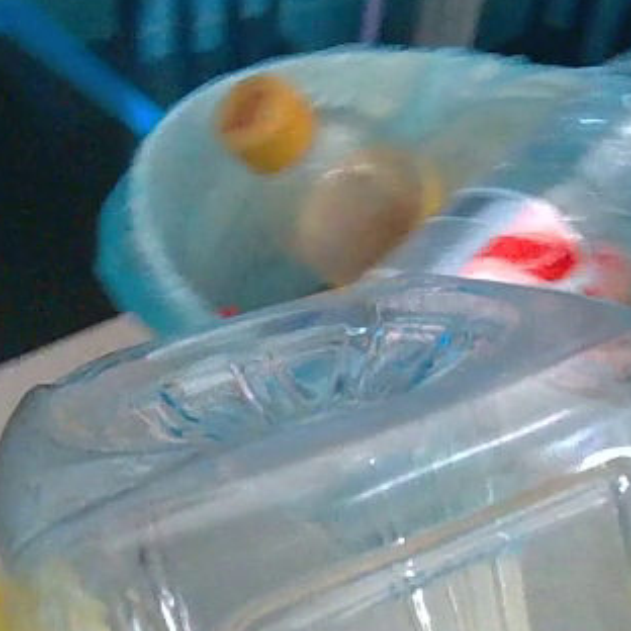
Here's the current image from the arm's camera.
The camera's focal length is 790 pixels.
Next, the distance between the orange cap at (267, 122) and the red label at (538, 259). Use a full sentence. A string stretched from the orange cap to the red label would measure 0.099m.
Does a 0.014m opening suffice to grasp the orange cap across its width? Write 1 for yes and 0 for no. 0
